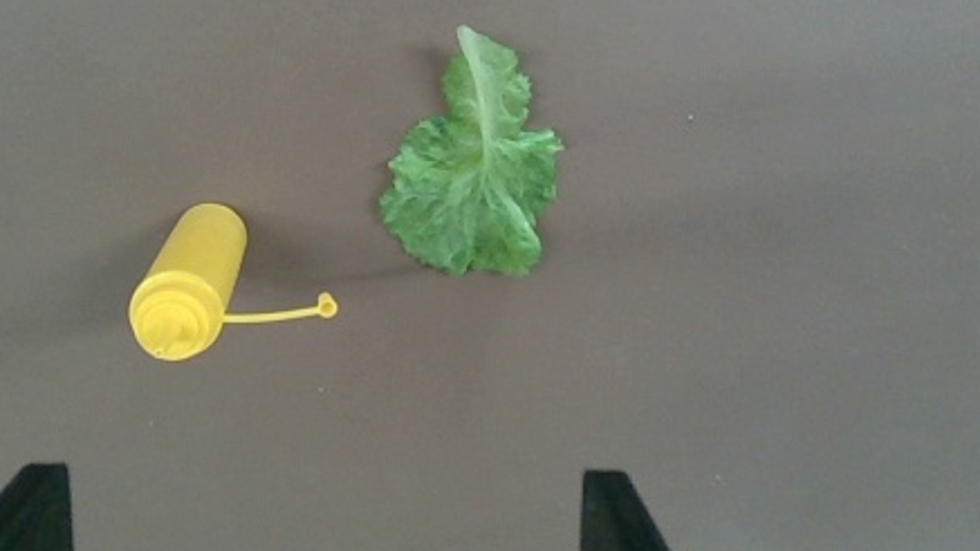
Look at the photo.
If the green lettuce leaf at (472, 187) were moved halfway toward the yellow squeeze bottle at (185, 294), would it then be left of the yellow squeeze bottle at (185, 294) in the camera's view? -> No
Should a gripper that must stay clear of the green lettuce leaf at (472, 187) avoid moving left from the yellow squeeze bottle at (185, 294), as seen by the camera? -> No
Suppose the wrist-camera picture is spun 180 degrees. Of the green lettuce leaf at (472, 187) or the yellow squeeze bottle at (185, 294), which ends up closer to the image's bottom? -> The green lettuce leaf
